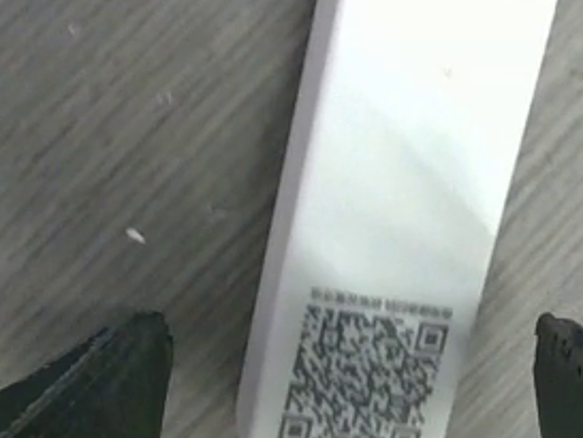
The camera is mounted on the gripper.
(1) distance from camera to the surface at 549,161 in metres?
Solution: roughly 0.159m
(2) Please report the distance between the lens and the surface at 389,293. (Unit: metres)
Solution: roughly 0.141m
(3) Which sits in front relative to the camera, the surface at 317,28 or the surface at 203,421?
Solution: the surface at 317,28
(4) What's the straight distance from the surface at 396,430 over to the surface at 90,272 in metres?
Solution: roughly 0.061m
(5) Kindly provide the distance between the surface at 203,421 and the surface at 349,268. (Unit: metres)
Solution: roughly 0.046m
(6) How far back from the lens is the surface at 396,430 in metres?
Solution: roughly 0.148m
(7) If I'm looking through this camera, how far away is the surface at 349,268 in metres?
Solution: roughly 0.139m
